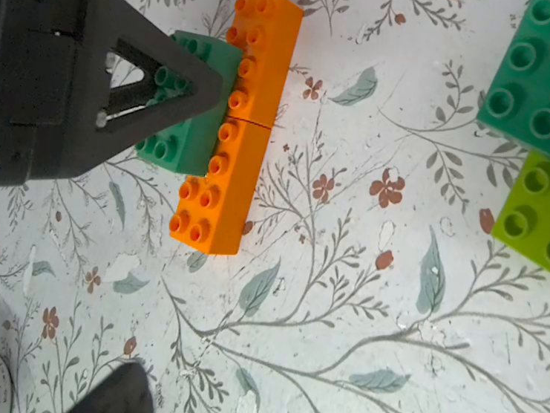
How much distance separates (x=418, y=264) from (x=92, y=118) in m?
0.14

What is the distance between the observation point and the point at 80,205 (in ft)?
1.25

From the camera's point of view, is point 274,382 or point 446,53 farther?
point 274,382

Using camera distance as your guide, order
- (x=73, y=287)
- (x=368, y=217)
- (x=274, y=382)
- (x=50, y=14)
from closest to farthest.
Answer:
1. (x=50, y=14)
2. (x=368, y=217)
3. (x=274, y=382)
4. (x=73, y=287)

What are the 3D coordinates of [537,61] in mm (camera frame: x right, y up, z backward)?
(85, 43, -144)

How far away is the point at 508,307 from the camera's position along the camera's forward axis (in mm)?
186

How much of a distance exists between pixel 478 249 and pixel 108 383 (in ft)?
0.47

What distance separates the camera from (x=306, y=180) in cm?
25.6

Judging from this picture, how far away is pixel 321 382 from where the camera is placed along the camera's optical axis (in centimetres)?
23.9

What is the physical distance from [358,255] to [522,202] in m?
0.09

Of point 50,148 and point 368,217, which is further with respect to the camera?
point 368,217

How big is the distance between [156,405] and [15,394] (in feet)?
0.45

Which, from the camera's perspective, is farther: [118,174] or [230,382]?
[118,174]

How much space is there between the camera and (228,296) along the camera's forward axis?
11.10 inches

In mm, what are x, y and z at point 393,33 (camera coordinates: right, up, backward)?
(57, 78, -230)

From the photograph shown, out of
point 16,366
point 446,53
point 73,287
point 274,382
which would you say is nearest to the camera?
point 446,53

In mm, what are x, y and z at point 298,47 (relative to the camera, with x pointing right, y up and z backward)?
(13, 82, -269)

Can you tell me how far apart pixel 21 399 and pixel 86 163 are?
0.812ft

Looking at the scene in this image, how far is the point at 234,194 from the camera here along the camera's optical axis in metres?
0.27

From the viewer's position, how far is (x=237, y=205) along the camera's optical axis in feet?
0.89

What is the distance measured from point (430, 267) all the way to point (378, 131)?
63mm

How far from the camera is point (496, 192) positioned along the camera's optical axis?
7.52 inches

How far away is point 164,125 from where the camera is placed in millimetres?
222
